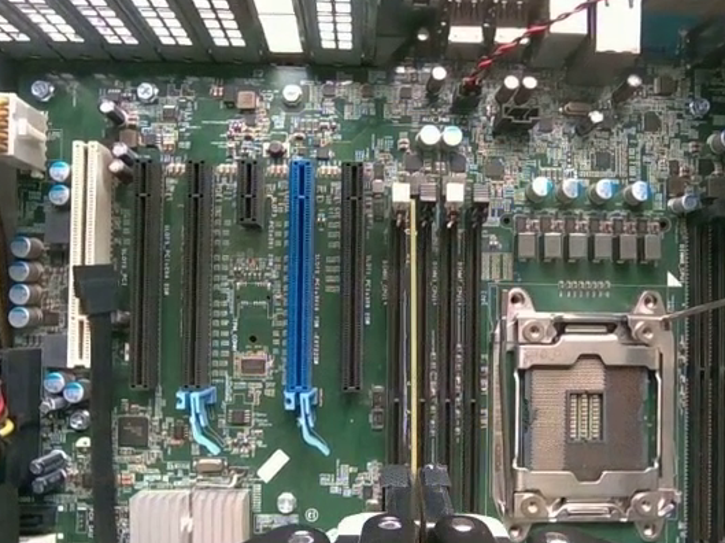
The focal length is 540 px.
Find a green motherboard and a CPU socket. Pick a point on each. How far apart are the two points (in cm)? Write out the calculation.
Green motherboard: at (439, 209), depth ≈ 21.5 cm
CPU socket: at (581, 380), depth ≈ 21.9 cm
Difference across the image ≈ 9.0 cm
Depth difference = 21.9 - 21.5 = 0.4 cm
Total distance = √(difference across the image² + depth difference²) = √(9.0² + 0.4²) = 9.0 cm
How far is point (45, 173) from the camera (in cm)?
21.5
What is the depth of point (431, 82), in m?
0.22
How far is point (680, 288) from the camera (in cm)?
22.4
